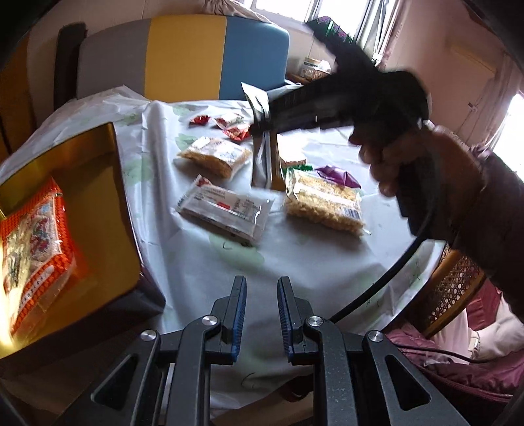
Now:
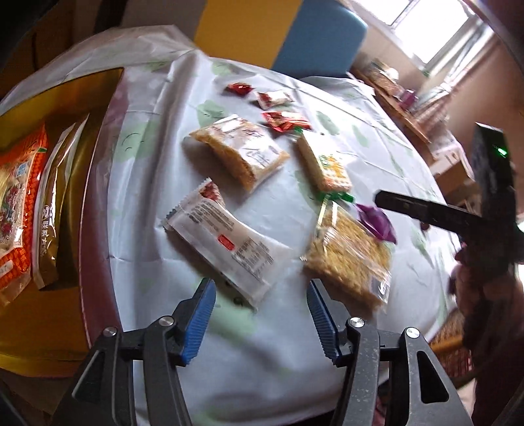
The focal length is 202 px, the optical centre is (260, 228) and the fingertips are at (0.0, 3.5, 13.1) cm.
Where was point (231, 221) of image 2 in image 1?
[223, 192]
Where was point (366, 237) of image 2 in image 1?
[329, 185]
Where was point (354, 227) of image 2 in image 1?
[316, 181]
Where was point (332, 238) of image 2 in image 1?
[300, 189]
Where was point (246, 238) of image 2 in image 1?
[236, 199]
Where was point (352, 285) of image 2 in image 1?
[327, 215]
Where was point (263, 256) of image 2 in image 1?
[251, 207]
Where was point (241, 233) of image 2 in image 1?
[232, 197]
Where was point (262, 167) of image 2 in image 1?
[234, 161]
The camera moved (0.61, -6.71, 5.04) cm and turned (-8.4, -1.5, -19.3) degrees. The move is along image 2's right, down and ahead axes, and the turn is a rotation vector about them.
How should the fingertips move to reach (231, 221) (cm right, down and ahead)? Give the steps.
In image 1: (223, 192)
Lens distortion: small
Without the rotation = (223, 192) rotated by (8.4, 1.5, 19.3) degrees = (246, 151)
Disparity in y = 151 - 221 = -70 px
Pixels from centre = 151 - 228 = -77 px
Depth = (focal length * move down - pixels from centre * move ahead) / disparity = (202 * (-6.71) - (-77) * 5.04) / (-70) = (-1355.42 - (-388.08)) / (-70) = -967.34 / (-70) = 13.8 cm
Right of the camera = (x - centre x) * depth / focal length = (231 - 260) * 13.8 / 202 = -2.0 cm
Down from the camera = (y - centre y) * depth / focal length = (221 - 228) * 13.8 / 202 = -0.5 cm
From the fingertips = (right, down, depth) - fingertips = (-2.0, -0.5, 13.8) - (0.0, 3.5, 13.1) = (-2.0, -4.0, 0.7) cm
If I closed now, would that point be between the fingertips? no
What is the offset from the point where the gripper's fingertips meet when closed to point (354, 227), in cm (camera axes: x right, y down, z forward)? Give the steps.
In image 1: (316, 181)
Lens distortion: small
Without the rotation = (316, 181) rotated by (8.4, 1.5, 19.3) degrees = (342, 172)
Disparity in y = 172 - 227 = -55 px
Pixels from centre = 172 - 228 = -56 px
Depth = (focal length * move down - pixels from centre * move ahead) / disparity = (202 * (-6.71) - (-56) * 5.04) / (-55) = (-1355.42 - (-282.24)) / (-55) = -1073.18 / (-55) = 19.5 cm
Right of the camera ~ 9.8 cm
Down from the camera ~ -0.1 cm
From the fingertips = (right, down, depth) - fingertips = (9.8, -0.1, 19.5) - (0.0, 3.5, 13.1) = (9.8, -3.6, 6.4) cm
If I closed now, would that point be between the fingertips? no
